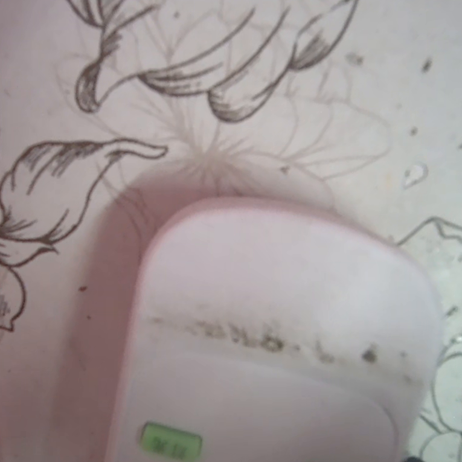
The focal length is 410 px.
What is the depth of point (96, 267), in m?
0.090
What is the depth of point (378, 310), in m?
0.070
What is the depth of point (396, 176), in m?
0.081
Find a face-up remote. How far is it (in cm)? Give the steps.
Location: (284, 341)
Opposite edges: (117, 399), (402, 453)
Size in the image = sqrt((402 - 117)**2 + (453 - 399)**2) = 290 px
True size ~ 5.3 cm
Depth = focal length * true size / size in the image = 410 * 5.3 / 290 = 7.5 cm
